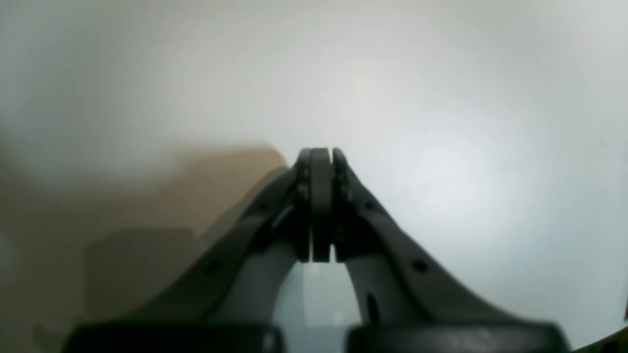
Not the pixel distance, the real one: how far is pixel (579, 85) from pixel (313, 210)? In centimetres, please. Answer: They're about 18.1 cm apart.
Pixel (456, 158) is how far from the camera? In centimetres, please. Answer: It's about 14.4 cm away.
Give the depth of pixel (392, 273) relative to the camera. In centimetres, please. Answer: Approximately 6.3 cm.
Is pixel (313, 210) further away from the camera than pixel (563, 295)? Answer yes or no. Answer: no
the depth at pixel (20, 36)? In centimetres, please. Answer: It's about 11.6 cm away.
